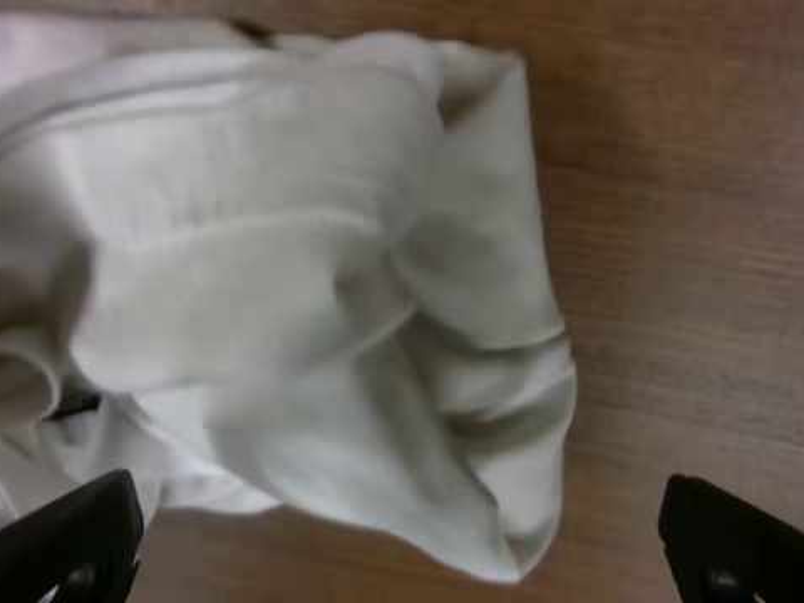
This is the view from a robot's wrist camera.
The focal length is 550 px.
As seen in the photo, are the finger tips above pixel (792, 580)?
Yes.
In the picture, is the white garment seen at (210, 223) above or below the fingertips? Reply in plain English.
The white garment seen at (210, 223) appears above the fingertips in the picture.
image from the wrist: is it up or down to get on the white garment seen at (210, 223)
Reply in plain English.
The gripper should go up.
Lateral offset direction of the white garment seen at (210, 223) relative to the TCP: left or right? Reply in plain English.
Left for the white garment seen at (210, 223).
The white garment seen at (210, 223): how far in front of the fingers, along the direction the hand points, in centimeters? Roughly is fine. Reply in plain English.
5 centimetres or so.
